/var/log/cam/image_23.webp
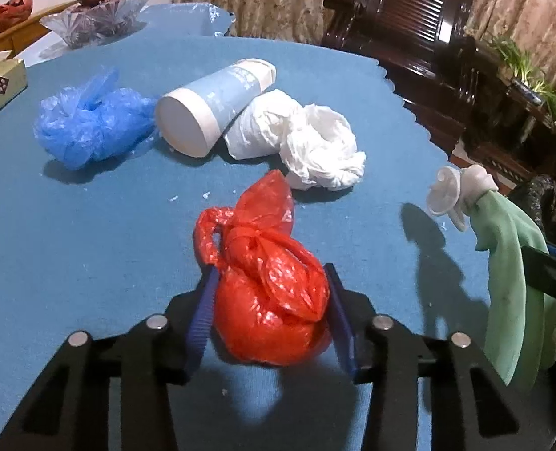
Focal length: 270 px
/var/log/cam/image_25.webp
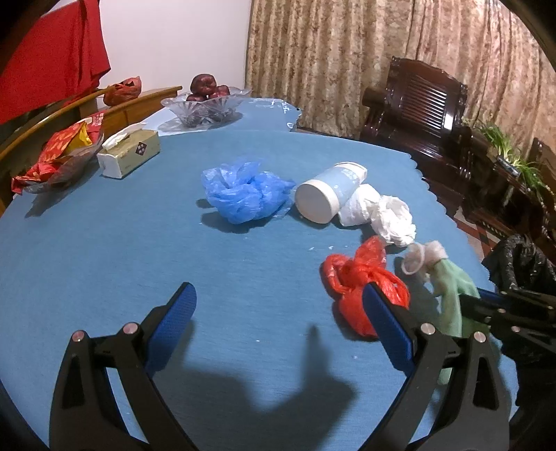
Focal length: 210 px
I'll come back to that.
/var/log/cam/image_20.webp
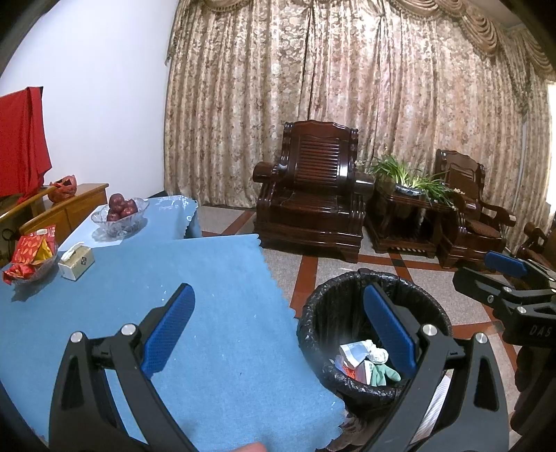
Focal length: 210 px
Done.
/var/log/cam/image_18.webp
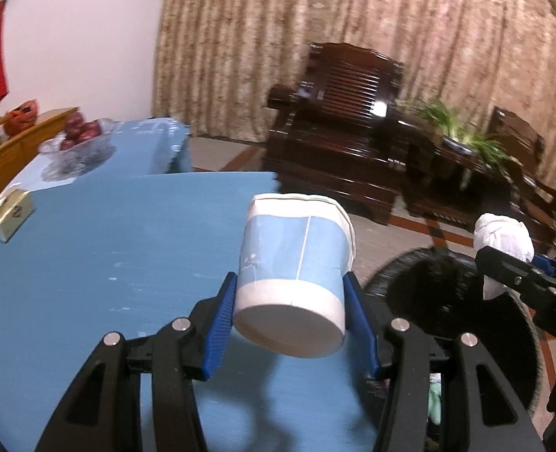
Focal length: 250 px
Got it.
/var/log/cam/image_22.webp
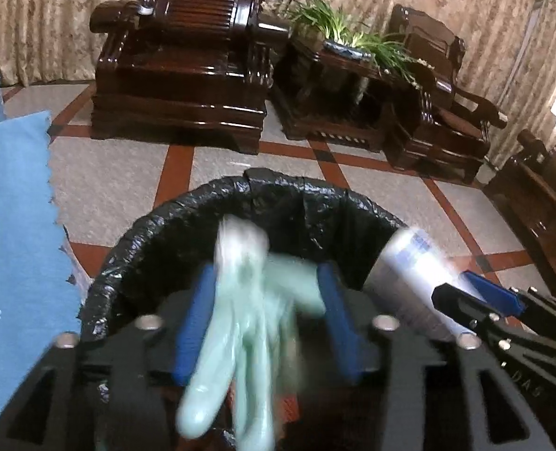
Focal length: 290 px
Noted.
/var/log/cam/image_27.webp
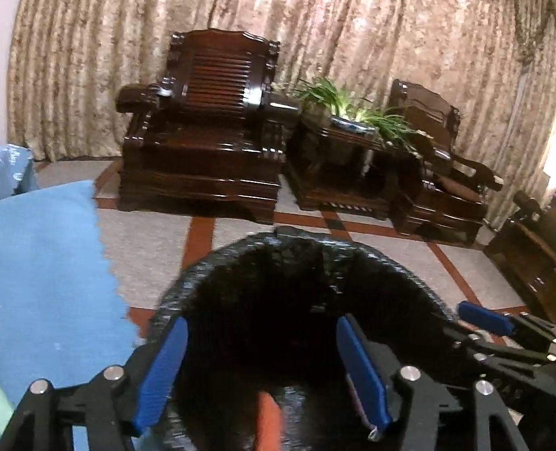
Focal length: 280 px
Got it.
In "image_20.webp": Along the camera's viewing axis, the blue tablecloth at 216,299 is 44.4 cm out.
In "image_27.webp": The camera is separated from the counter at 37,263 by 23.8 cm.
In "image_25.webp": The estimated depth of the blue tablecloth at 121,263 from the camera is 18.7 cm.
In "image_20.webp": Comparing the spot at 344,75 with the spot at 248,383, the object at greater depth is the spot at 344,75.
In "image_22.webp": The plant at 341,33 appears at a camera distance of 126.7 cm.
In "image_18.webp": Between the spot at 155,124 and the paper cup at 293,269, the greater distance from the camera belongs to the spot at 155,124.
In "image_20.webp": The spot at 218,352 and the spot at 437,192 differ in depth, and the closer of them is the spot at 218,352.
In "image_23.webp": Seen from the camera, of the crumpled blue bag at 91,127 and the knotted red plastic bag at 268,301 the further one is the crumpled blue bag.
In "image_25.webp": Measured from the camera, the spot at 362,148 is 41.8 cm away.
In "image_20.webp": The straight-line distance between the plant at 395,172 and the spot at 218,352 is 182.6 cm.
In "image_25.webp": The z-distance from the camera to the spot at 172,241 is 21.7 cm.
